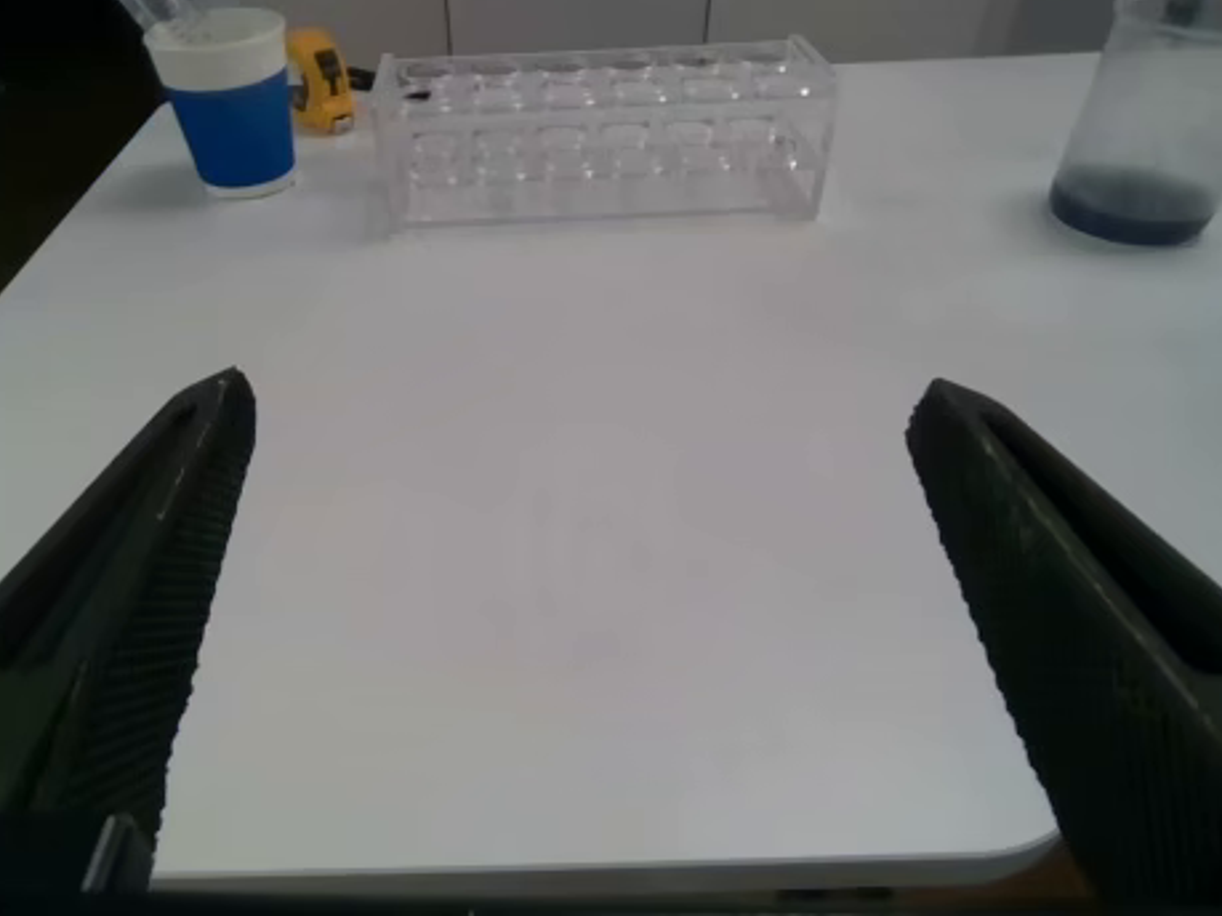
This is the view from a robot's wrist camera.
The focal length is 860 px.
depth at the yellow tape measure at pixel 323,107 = 0.581 m
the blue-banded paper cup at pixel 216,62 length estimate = 0.105 m
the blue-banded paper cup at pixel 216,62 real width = 0.062 m
